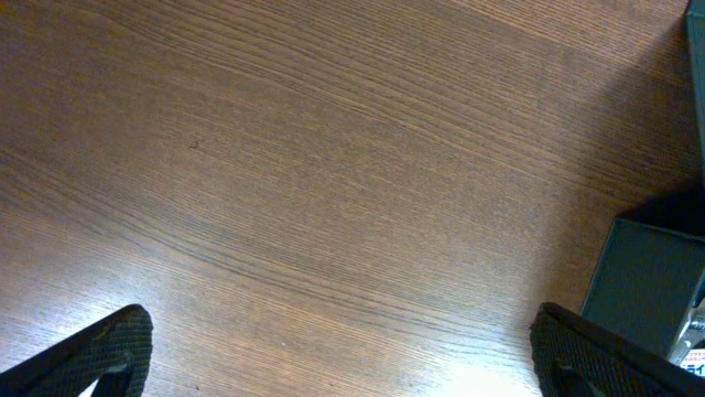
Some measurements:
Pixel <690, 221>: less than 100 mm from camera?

no

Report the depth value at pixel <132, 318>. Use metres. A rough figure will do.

Around 0.08 m.

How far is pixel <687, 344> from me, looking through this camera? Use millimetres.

Pixel <687, 344> sits about 289 mm away.

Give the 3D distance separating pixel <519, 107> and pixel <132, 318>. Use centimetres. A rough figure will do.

I'd say 30 cm.

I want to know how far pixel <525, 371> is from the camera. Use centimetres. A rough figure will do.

Maybe 9 cm.

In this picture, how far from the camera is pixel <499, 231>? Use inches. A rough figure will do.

12 in from the camera.

